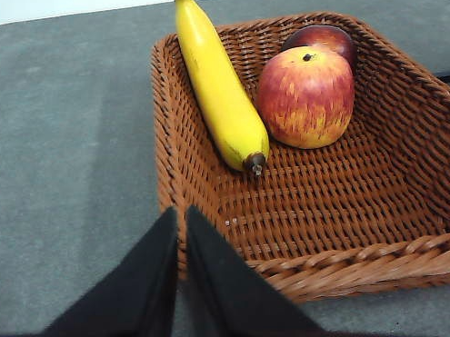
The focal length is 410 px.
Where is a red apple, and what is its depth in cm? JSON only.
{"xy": [305, 94], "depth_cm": 28.1}
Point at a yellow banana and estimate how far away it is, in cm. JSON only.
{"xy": [235, 123], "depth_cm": 28.4}
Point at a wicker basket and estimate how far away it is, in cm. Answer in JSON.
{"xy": [362, 213], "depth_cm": 25.9}
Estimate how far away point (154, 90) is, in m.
0.311
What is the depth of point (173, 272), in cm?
10.6
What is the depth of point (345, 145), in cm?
31.7
